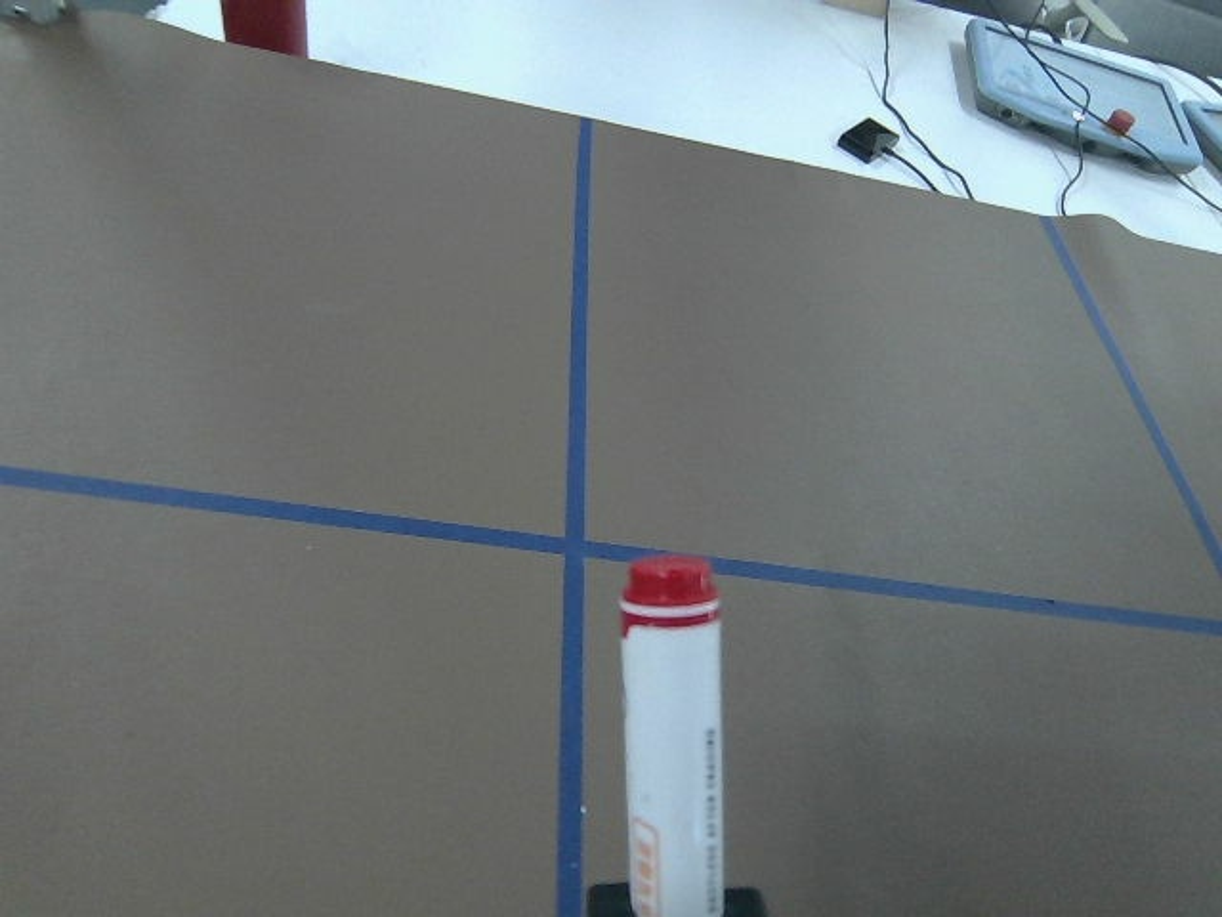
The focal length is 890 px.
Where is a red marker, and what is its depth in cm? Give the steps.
Position in the image: (671, 765)
Opposite edges: (625, 738), (723, 735)
Span in the image = sqrt((723 - 625)^2 + (738 - 735)^2) = 98 px
Actual span: about 1.8 cm
Distance = focal length * actual span / span in the image = 890 * 1.8 / 98 = 16.3 cm
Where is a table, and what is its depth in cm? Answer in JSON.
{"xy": [289, 381], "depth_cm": 49.0}
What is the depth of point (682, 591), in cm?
15.8
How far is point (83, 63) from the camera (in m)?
0.627
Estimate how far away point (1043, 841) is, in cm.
41.6
